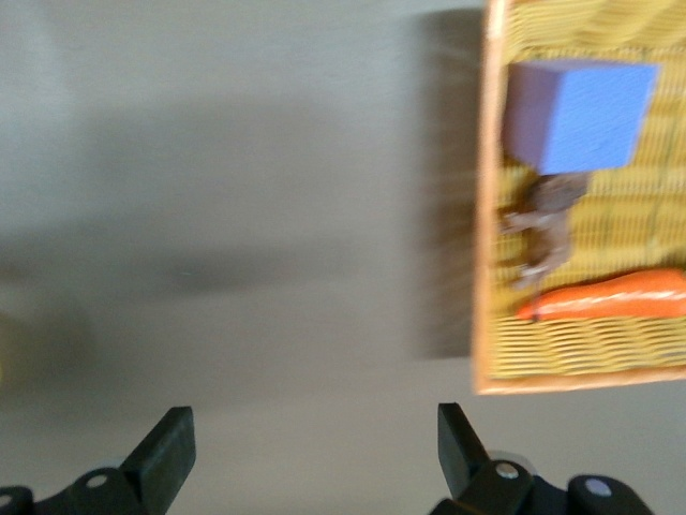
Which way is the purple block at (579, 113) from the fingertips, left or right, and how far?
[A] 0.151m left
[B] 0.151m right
B
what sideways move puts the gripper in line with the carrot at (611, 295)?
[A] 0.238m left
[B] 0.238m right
B
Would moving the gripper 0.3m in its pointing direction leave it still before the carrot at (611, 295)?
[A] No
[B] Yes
A
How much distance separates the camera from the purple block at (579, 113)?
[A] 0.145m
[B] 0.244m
B
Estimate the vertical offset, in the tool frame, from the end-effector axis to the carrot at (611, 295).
0.008m up
